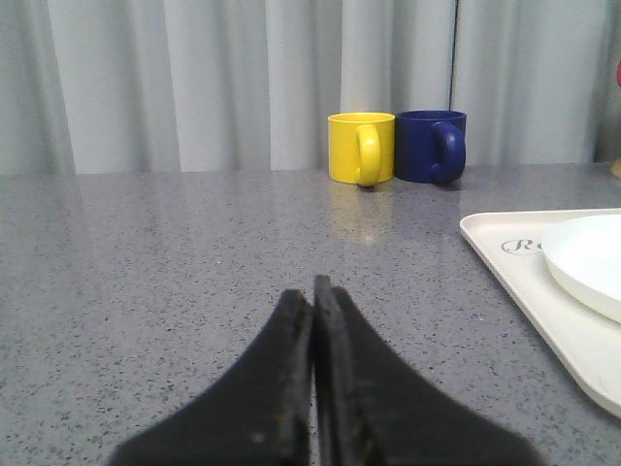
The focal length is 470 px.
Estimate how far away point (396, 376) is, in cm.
7.7
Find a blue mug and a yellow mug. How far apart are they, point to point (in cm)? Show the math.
Blue mug: at (430, 136), depth ≈ 58.0 cm
Yellow mug: at (361, 135), depth ≈ 57.2 cm
Difference in the image plane ≈ 8.5 cm
Depth difference = 58.0 - 57.2 = 0.8 cm
Distance = sqrt(difference in the image plane^2 + depth difference^2) = sqrt(8.5^2 + 0.8^2) = 8.5 cm
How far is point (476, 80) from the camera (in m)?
0.645
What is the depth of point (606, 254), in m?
0.376
